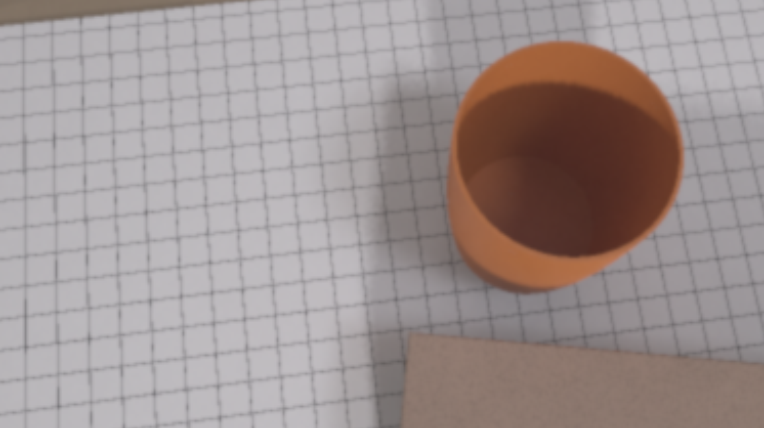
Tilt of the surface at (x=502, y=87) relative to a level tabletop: 89°
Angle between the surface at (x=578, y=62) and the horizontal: 90°
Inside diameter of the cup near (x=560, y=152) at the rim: 0.088 meters
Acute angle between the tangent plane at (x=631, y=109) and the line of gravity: 1°
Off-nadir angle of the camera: 14°
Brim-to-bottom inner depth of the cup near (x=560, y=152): 0.124 meters
